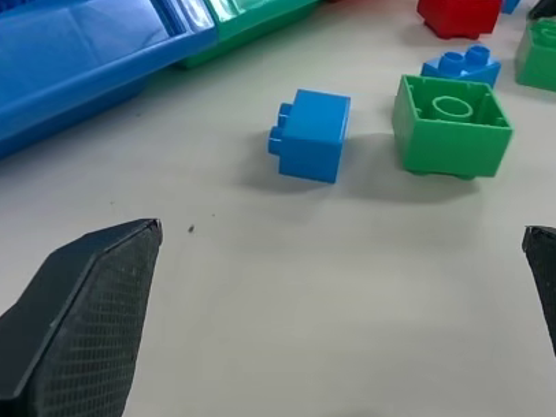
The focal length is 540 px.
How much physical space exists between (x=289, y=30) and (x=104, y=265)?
0.224 meters

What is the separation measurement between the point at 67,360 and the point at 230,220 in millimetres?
99

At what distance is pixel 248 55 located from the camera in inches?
9.82

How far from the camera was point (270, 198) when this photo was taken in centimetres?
17.2

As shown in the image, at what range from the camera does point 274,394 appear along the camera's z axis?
0.118 meters

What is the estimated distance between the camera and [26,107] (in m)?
0.148

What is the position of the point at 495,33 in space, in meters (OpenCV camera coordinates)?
(0.123, -0.099, 0.298)

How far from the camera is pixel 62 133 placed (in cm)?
19.1

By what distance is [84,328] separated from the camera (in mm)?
69

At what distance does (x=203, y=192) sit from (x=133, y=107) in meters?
0.058

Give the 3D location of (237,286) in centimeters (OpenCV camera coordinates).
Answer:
(-1.0, 2.0, 14.2)

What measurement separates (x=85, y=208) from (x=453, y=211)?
115 mm

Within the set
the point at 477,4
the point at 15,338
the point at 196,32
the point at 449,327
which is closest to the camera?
the point at 15,338

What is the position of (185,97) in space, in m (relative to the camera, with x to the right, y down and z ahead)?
(-0.036, -0.044, 0.217)

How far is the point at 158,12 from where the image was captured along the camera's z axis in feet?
0.591

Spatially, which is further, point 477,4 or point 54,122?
point 477,4

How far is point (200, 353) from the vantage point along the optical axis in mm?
125

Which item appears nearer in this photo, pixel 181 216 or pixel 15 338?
pixel 15 338

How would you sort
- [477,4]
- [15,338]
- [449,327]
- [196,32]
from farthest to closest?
[477,4] → [196,32] → [449,327] → [15,338]

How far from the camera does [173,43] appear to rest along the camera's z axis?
7.10 inches

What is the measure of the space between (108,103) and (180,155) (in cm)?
3.7

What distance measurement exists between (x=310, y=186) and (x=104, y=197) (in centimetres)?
6.4
